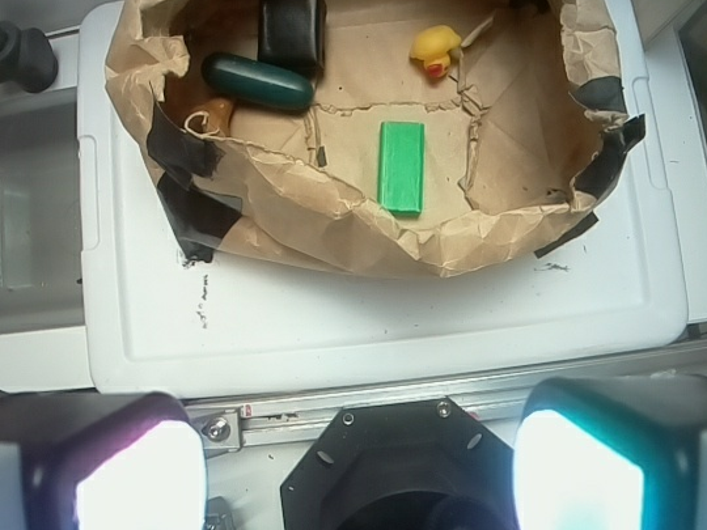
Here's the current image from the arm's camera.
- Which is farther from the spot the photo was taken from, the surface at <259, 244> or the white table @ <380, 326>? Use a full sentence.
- Ranking the surface at <259, 244> and the white table @ <380, 326> by depth, the farther comes out as the white table @ <380, 326>.
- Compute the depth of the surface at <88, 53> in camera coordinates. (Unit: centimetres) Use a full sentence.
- From where the picture was taken, the surface at <88, 53> is about 31.6 cm away.
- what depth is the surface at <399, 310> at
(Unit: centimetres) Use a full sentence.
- The z-distance from the camera to the surface at <399, 310> is 29.1 cm.
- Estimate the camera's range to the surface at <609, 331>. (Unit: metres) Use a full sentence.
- From the viewpoint of this photo, the surface at <609, 331> is 0.288 m away.
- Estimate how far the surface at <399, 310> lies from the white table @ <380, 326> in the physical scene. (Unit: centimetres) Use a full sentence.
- The actual distance between the white table @ <380, 326> and the surface at <399, 310> is close to 1.7 cm.
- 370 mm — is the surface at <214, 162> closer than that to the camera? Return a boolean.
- true
